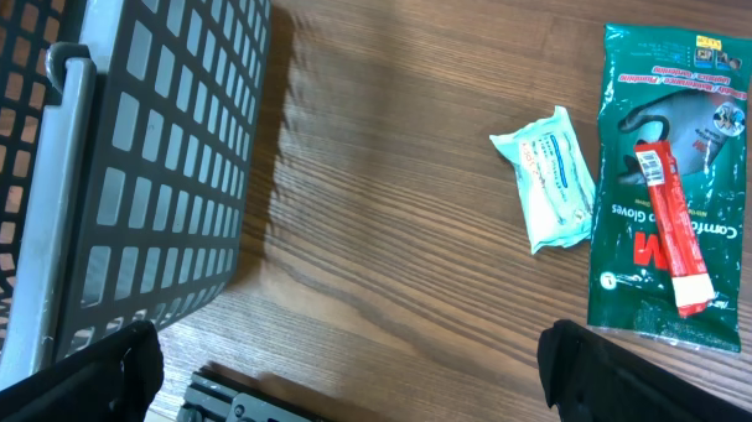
- the grey basket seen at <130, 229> L/R of the jaws: left
- the red stick packet seen at <693, 286> L/R of the jaws: right
- the small teal packet seen at <542, 150> L/R of the jaws: right
- the red stick packet seen at <693, 286> z distance from camera: 34.3 cm
